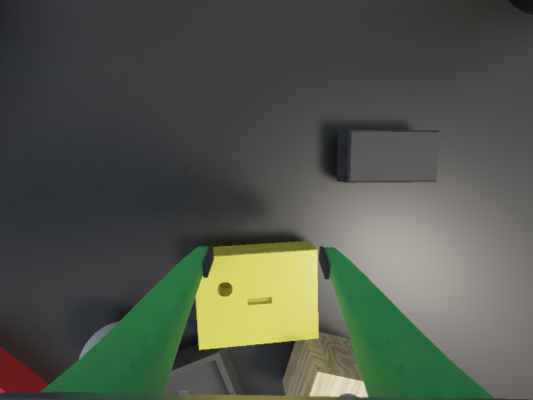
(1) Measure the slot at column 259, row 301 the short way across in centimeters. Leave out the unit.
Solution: 0.5
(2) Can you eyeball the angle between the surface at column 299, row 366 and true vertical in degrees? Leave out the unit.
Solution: 0
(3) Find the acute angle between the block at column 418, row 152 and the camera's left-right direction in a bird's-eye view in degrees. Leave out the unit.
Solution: 0
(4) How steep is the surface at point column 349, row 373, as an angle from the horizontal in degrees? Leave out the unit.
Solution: 90
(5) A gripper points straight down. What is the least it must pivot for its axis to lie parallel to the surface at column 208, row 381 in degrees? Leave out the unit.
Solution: 90
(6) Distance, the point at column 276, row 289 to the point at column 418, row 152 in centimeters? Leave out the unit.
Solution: 12.9
